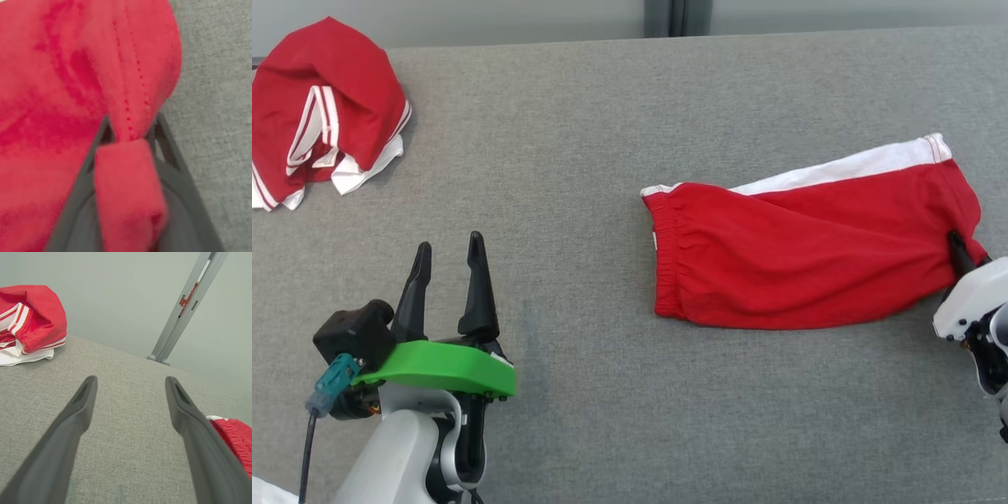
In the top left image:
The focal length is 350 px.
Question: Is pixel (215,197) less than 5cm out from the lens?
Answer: No

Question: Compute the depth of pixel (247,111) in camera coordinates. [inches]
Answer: 4.9

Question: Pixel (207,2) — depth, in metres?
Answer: 0.150

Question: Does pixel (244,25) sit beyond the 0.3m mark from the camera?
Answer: No

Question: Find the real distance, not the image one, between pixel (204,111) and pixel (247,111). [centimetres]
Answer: 1.5

